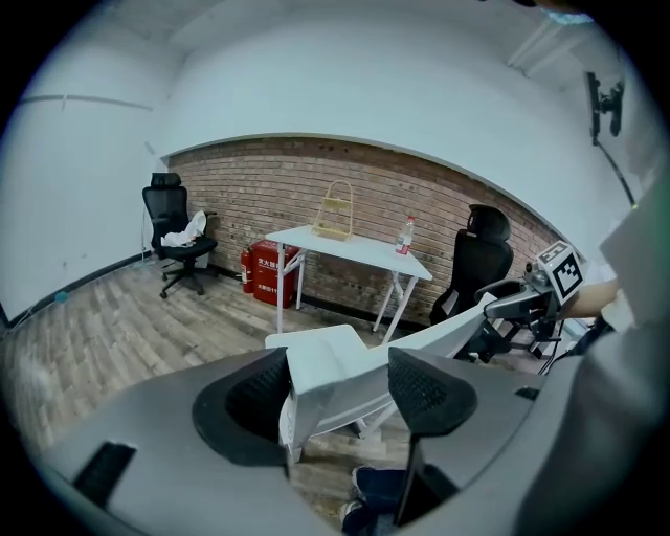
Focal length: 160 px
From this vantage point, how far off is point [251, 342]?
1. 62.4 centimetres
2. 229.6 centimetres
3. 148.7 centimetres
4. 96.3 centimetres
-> 4
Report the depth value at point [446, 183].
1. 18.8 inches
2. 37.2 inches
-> 2
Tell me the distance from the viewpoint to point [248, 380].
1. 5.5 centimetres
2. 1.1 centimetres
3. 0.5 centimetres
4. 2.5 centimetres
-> 1
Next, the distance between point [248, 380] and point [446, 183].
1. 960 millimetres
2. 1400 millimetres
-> 2
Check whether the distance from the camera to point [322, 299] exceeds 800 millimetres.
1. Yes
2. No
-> 1
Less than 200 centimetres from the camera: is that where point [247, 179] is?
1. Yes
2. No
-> 1
